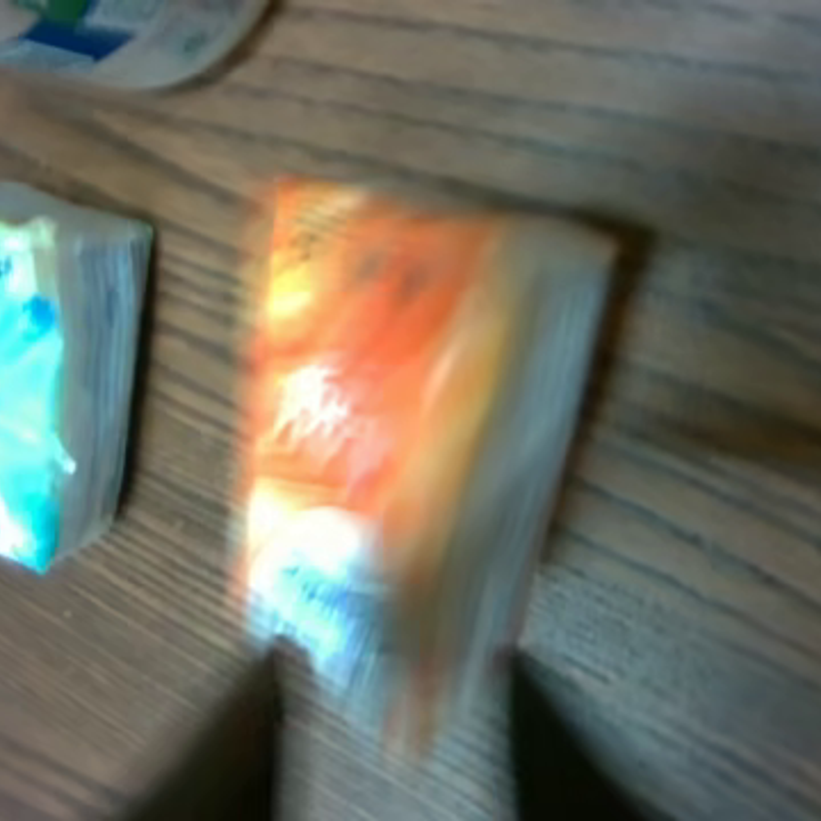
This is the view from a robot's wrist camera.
- With image x growing to the right, if the target is the orange packet at (427, 309) and the gripper is at the teal packet at (5, 286), is the error (target x minus gripper x) positive or negative?
a. positive
b. negative
- a. positive
- If something were placed exactly halfway between the teal packet at (5, 286) and the orange packet at (427, 309), would it appear to the right of the teal packet at (5, 286)?
a. no
b. yes
- b. yes
